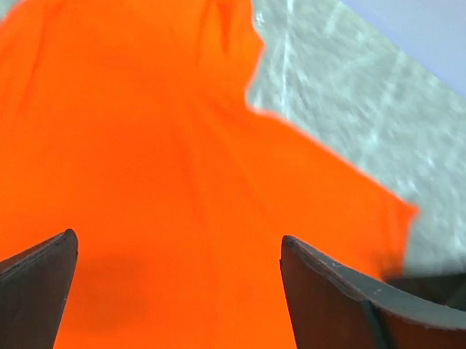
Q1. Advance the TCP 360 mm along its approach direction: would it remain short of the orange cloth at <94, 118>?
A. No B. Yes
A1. A

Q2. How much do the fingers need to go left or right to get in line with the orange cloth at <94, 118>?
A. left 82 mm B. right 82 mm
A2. A

